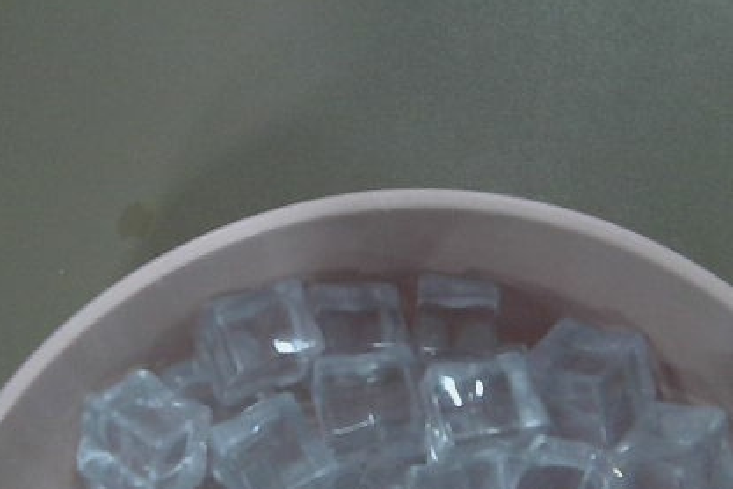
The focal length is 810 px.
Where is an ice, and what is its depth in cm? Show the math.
Location: (593, 375)
Edge pixels: (531, 370), (653, 396)
Span in pixels = √((653 - 531)² + (396 - 370)²) = 125 px
True span ≈ 2.8 cm
Distance from the camera = focal length × true span / span in pixels = 810 × 2.8 / 125 = 18.1 cm
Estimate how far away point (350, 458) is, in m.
0.188
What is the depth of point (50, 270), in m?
0.251
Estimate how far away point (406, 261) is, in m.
0.186
